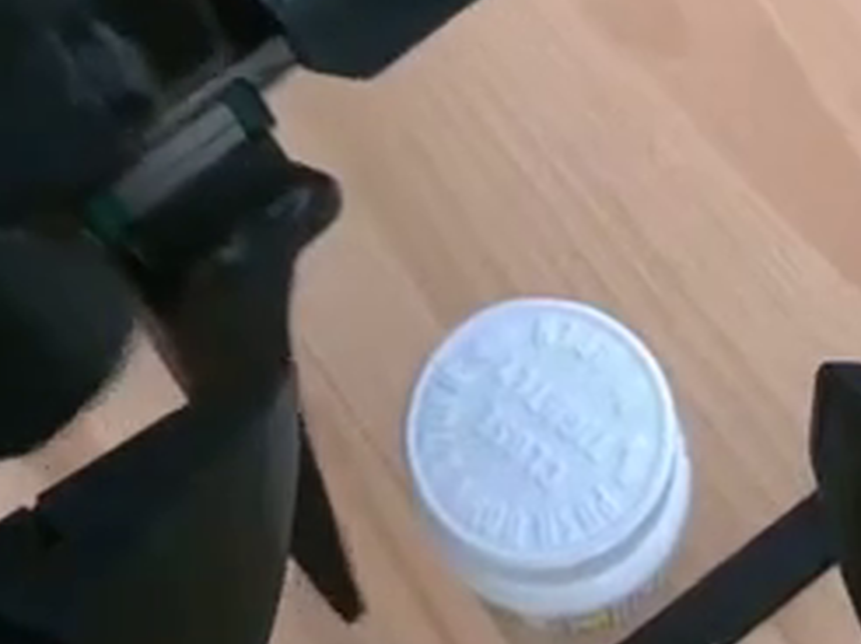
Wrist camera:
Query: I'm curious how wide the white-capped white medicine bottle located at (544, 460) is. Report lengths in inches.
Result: 1.7 in
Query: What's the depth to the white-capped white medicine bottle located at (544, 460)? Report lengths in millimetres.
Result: 180 mm
